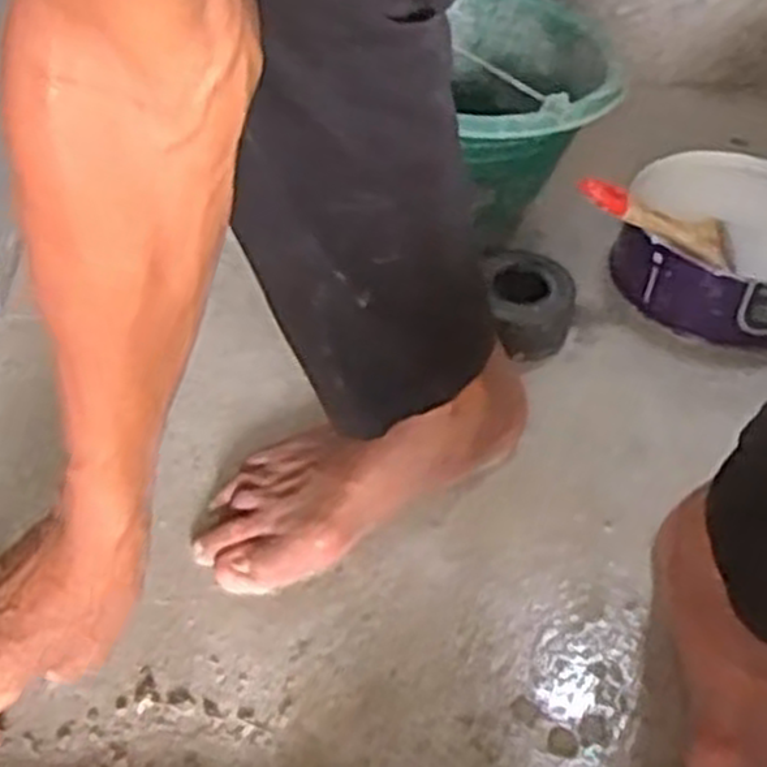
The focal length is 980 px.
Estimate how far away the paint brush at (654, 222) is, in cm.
75.0
